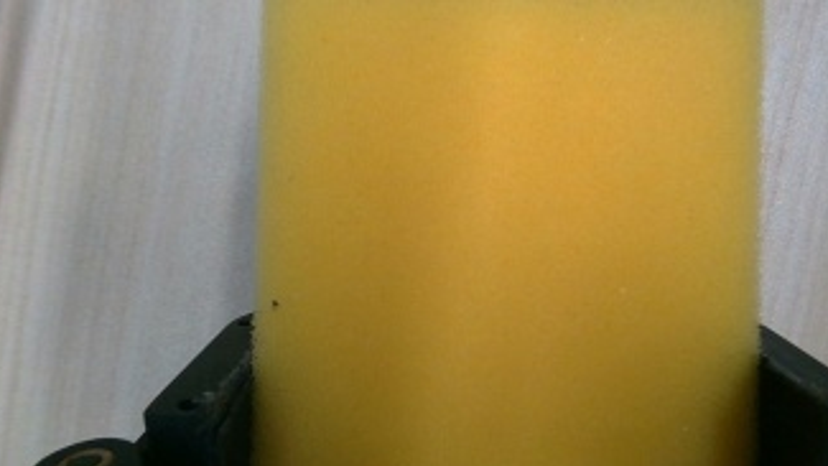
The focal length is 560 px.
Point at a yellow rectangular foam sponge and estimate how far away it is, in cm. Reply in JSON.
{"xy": [505, 309], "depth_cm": 6.8}
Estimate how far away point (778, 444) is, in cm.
7.5
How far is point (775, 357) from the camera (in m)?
0.078
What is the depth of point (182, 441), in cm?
6.6
